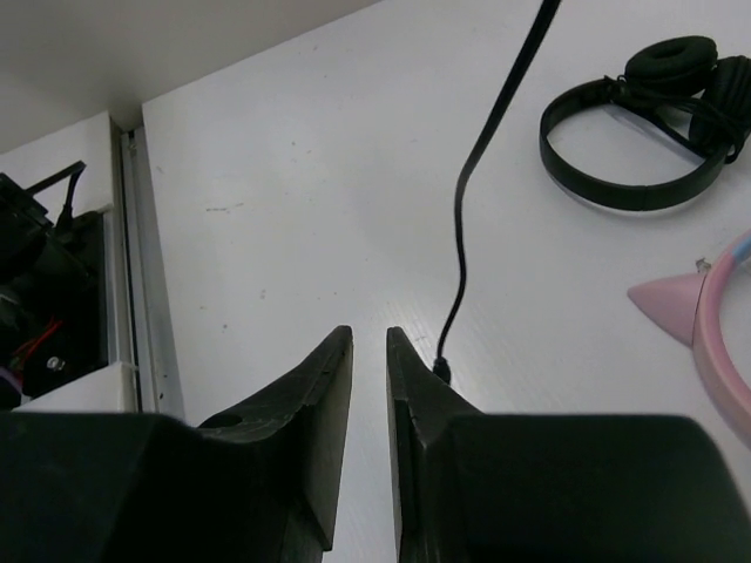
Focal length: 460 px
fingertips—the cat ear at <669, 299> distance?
That's about 245 millimeters.
